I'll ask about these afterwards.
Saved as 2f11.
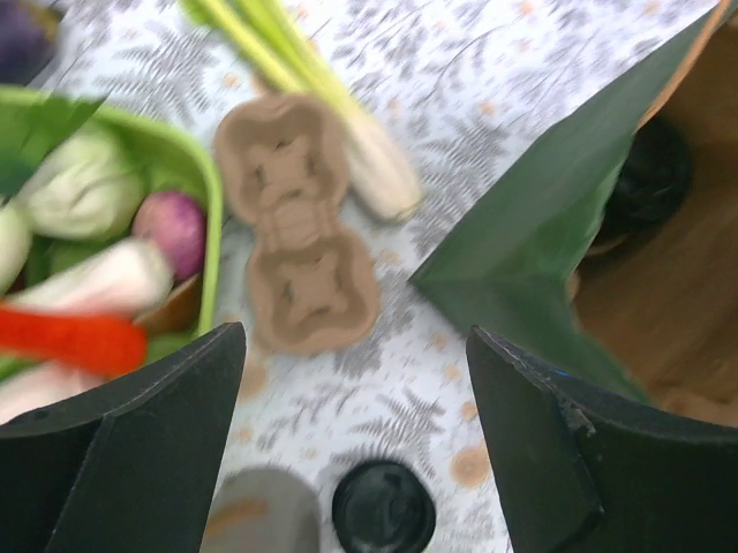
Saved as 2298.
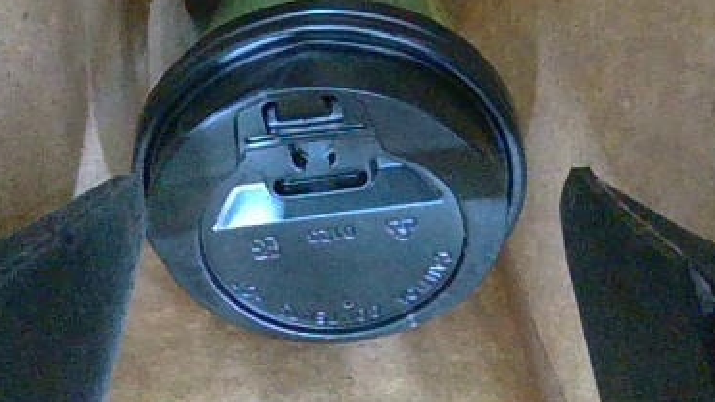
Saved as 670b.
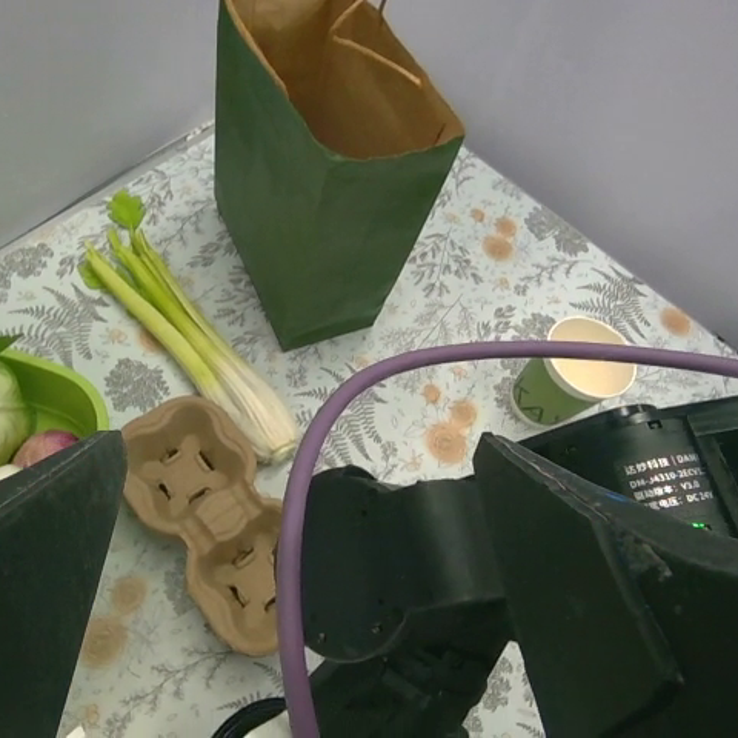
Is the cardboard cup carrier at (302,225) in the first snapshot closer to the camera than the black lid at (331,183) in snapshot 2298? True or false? false
